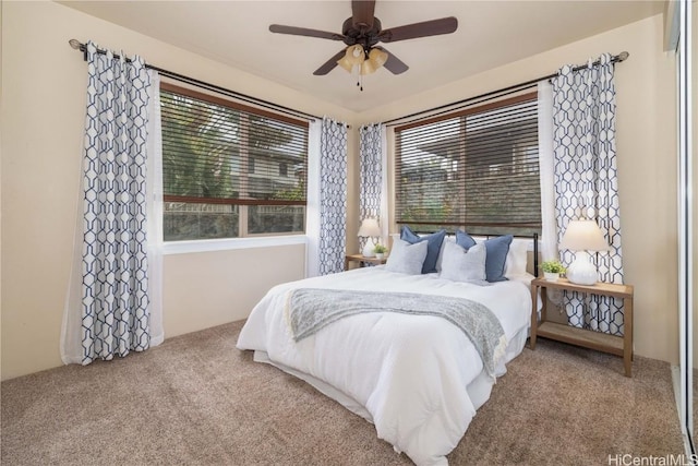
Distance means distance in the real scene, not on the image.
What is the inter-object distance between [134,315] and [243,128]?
2.15m

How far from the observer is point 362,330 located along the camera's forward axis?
1858 millimetres

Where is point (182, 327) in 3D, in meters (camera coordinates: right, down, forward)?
(-1.62, 0.93, 3.09)

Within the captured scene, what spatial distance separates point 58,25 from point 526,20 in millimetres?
3634

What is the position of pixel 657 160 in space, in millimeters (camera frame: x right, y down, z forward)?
(2438, -570, 2502)

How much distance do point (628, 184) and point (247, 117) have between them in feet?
12.1

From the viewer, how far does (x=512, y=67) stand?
327cm

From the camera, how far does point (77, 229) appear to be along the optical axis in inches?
96.6

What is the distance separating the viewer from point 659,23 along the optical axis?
2484 mm

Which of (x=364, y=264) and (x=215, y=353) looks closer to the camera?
(x=215, y=353)

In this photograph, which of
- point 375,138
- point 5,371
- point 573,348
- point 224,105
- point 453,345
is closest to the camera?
point 453,345

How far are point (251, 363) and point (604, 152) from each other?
11.0ft

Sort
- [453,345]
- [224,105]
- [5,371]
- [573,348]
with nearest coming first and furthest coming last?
1. [453,345]
2. [5,371]
3. [573,348]
4. [224,105]

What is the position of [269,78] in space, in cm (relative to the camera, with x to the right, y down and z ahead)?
(-91, -178, 364)

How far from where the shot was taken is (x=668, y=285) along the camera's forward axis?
2.48 meters

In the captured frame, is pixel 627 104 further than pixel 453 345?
Yes

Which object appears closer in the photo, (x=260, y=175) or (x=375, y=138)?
(x=260, y=175)

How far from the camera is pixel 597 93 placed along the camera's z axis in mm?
2676

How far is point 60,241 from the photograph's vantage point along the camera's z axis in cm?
243

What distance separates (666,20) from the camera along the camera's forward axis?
7.51 feet

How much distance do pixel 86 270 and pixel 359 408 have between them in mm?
2255

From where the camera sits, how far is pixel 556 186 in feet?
9.38

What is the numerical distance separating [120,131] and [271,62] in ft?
5.15
